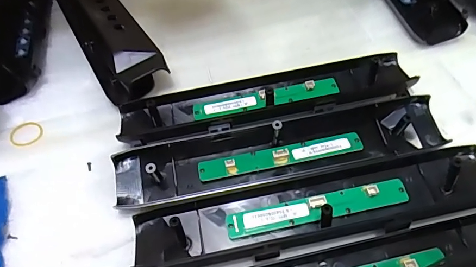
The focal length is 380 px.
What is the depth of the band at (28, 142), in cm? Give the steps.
Opposite edges: (9, 139), (43, 129)
Real size ≈ 3.4 cm
Size in pixels = √((43 − 9)² + (139 − 129)²) = 35 px
Distance from the camera = focal length × real size ÷ size in pixels = 380 × 3.4 ÷ 35 = 36.9 cm
